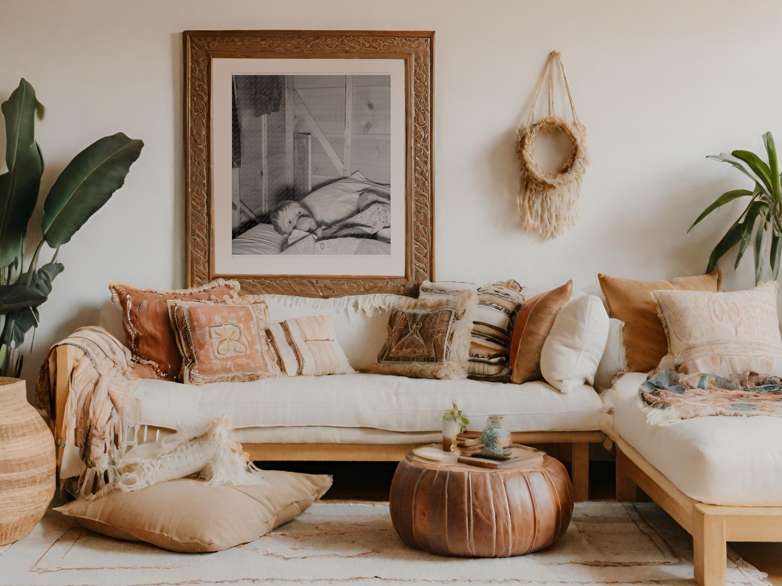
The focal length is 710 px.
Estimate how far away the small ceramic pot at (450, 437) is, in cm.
243.6
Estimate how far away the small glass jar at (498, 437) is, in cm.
230.5
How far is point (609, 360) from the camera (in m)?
3.238
